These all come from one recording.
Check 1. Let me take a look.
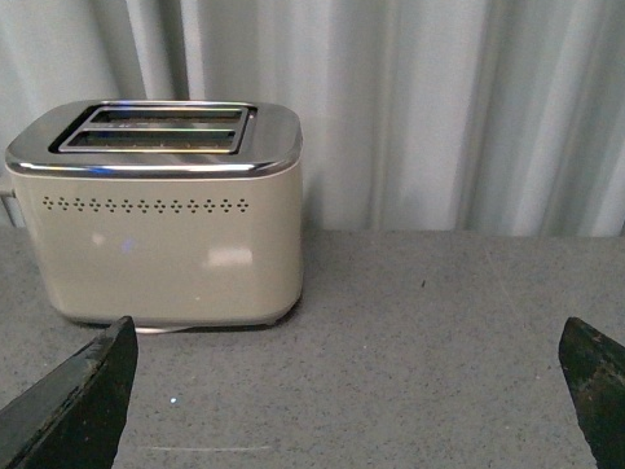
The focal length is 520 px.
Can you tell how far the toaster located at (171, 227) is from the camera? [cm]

~42.9 cm

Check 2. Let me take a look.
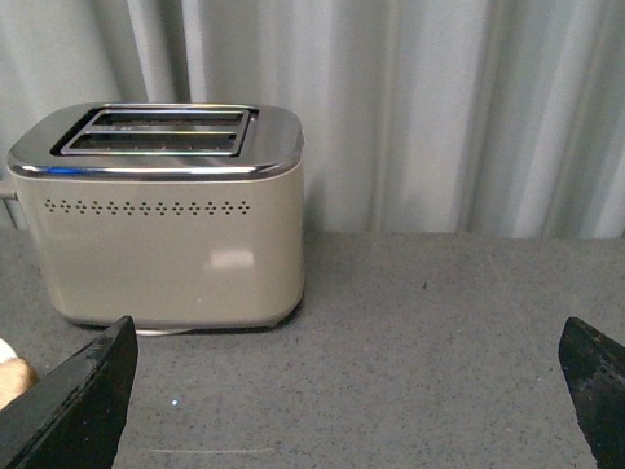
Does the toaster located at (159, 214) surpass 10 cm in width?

yes

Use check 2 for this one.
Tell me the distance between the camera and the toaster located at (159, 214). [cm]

~42.2 cm

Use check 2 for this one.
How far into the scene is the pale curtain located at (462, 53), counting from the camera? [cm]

~54.3 cm

